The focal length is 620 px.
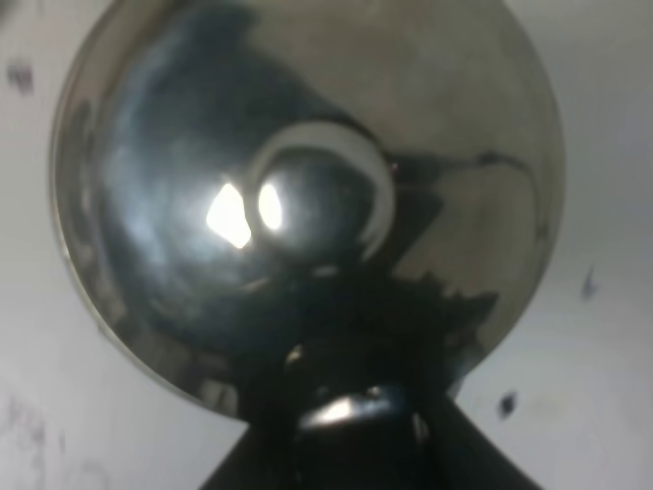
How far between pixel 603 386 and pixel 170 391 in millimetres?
183

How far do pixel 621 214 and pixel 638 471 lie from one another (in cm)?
11.3

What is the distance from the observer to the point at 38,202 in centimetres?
25.1

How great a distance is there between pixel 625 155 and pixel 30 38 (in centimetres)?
25.2

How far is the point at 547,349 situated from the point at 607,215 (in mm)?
64

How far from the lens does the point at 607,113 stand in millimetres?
271

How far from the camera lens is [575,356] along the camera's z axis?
0.272m

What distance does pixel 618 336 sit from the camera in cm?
27.4

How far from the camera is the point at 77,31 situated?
250 mm

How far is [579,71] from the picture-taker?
0.269 meters

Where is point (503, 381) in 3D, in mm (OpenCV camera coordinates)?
(75, 58, 269)

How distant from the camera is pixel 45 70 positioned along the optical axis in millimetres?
249

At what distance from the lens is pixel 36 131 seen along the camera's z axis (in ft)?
0.820

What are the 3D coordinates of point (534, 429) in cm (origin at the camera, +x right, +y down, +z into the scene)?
(8.9, 7.9, 27.1)

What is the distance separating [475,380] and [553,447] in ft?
0.148

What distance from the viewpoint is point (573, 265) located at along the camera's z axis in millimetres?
271

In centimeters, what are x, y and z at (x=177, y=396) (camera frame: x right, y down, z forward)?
(-6.1, 6.1, 25.2)

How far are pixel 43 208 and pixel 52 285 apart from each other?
0.101ft
